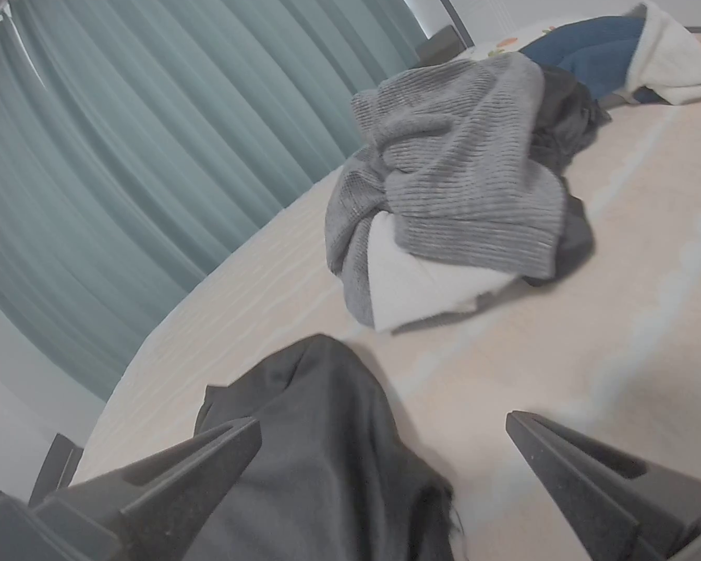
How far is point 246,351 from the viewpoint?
305mm

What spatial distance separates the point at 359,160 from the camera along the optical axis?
9.14 inches

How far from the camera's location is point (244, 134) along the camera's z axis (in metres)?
1.157

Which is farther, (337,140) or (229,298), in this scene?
(337,140)

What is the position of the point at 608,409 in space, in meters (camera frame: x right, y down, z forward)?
(0.101, 0.051, 0.071)

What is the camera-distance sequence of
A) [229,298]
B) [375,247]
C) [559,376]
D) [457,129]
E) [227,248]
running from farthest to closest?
[227,248] → [229,298] → [375,247] → [457,129] → [559,376]

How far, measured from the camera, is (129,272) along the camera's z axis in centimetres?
133.4

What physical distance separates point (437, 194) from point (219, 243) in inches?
57.61

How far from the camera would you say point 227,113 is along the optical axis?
43.17 inches

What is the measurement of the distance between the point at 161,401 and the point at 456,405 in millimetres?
487

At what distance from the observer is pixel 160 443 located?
28.4 cm

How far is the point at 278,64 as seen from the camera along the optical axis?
103.3 cm

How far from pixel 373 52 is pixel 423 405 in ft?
5.057

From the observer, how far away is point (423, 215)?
12.2 centimetres

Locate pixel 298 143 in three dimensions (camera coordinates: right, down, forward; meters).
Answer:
(-0.261, -0.655, 1.218)

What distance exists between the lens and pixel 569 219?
11.3 centimetres

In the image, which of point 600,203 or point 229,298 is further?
point 229,298

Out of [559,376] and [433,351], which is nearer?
[559,376]

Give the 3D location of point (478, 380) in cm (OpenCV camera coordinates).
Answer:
(6.3, 5.0, 12.0)

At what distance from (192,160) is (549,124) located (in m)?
1.439

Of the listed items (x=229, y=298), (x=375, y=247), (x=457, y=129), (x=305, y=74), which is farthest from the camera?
(x=305, y=74)

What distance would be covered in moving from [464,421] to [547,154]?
0.670 feet

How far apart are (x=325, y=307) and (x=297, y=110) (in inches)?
48.47
